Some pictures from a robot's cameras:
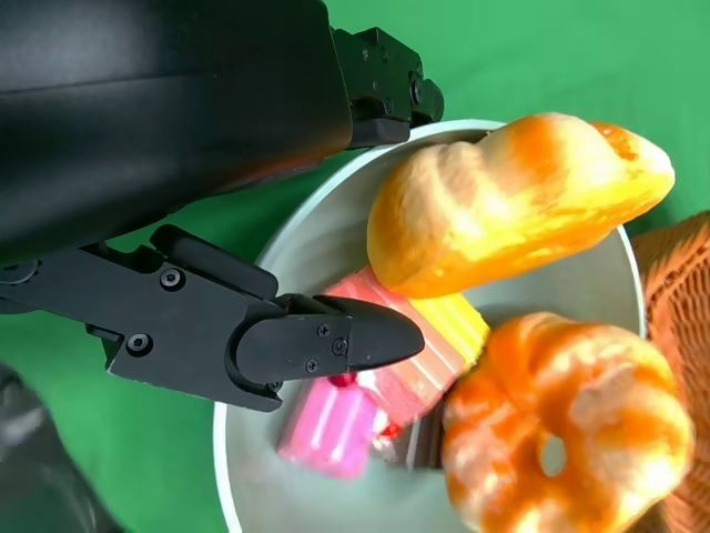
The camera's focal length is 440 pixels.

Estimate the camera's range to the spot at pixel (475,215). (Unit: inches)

5.6

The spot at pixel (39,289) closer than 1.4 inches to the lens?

no

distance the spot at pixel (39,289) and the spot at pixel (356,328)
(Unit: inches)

3.2

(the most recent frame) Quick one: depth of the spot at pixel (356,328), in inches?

5.3

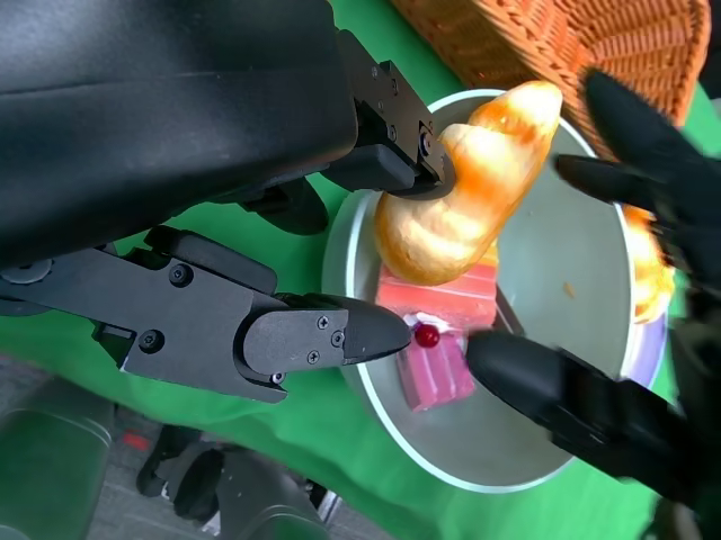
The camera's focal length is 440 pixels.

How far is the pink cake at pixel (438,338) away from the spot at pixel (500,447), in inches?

2.7

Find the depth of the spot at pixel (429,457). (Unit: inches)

8.0

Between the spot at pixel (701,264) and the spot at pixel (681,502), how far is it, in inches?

4.1

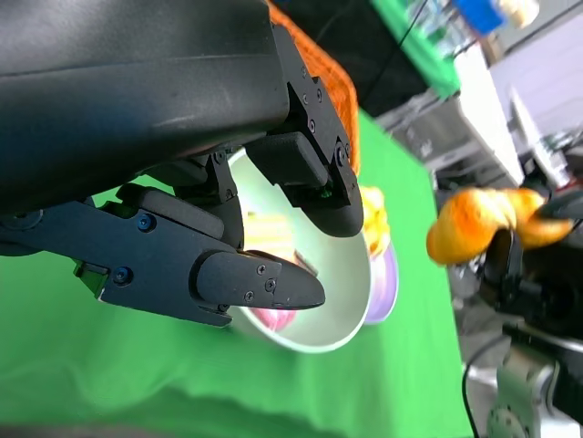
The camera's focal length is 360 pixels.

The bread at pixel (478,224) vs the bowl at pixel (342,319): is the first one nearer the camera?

yes

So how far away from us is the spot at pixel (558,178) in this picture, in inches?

97.6

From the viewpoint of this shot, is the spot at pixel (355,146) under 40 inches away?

yes

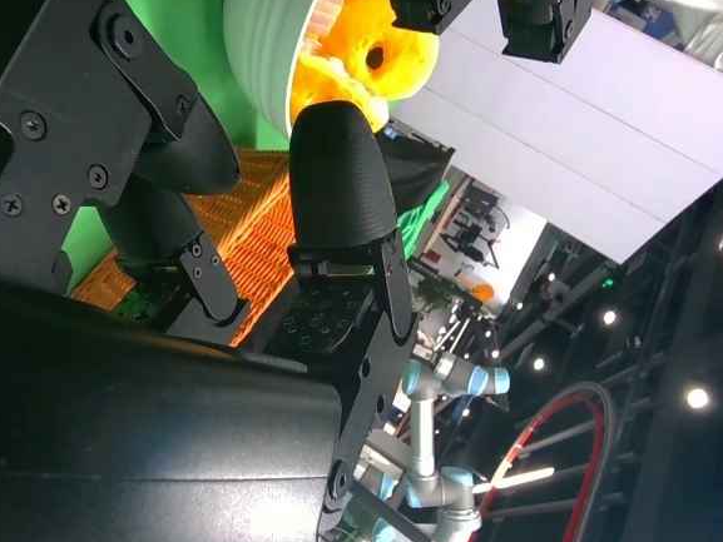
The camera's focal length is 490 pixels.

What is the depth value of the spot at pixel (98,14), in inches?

2.6

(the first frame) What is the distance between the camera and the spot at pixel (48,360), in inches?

7.5

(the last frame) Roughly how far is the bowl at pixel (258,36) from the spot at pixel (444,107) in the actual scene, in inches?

104.1

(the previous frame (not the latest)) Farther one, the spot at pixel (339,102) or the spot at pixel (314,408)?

spot at pixel (339,102)

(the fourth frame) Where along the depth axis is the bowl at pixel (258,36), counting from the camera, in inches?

12.8

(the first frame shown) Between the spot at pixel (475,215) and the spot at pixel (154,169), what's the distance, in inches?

4.0

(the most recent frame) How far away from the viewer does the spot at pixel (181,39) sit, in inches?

13.6

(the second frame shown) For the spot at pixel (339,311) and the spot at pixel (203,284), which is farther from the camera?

spot at pixel (339,311)

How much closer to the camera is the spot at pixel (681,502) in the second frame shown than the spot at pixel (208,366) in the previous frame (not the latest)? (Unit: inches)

6.0

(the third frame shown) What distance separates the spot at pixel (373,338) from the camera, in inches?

20.2

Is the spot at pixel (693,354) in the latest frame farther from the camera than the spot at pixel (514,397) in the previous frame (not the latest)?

yes

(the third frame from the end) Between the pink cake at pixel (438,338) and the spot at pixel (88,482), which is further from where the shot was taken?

spot at pixel (88,482)

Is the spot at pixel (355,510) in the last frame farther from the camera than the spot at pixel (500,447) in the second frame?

yes

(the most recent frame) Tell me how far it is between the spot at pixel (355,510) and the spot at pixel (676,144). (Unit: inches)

88.5

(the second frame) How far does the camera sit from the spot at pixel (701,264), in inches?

5.8

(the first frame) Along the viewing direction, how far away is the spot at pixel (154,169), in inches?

2.7

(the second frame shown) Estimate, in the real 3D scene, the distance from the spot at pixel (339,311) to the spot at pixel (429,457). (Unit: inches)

4.4

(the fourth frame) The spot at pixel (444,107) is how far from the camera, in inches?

109.9

